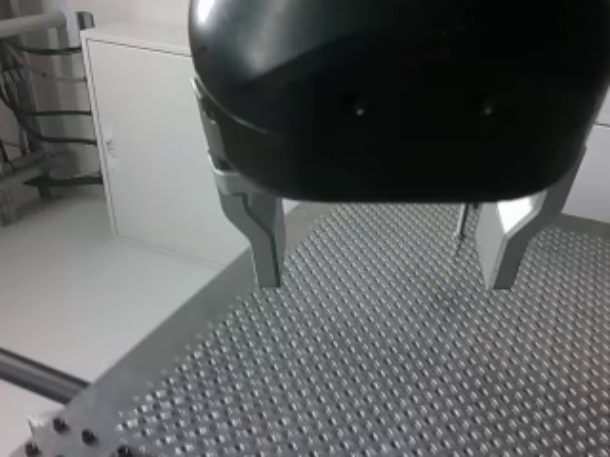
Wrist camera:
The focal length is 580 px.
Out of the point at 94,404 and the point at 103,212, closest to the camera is the point at 94,404.
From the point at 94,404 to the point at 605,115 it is 117.7 cm.
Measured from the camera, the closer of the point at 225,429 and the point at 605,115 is the point at 225,429.
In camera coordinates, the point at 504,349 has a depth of 61.3 cm.
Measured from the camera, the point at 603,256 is 79.9 cm away.
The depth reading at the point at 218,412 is 52.5 cm.
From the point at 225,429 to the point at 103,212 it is 201.3 cm.
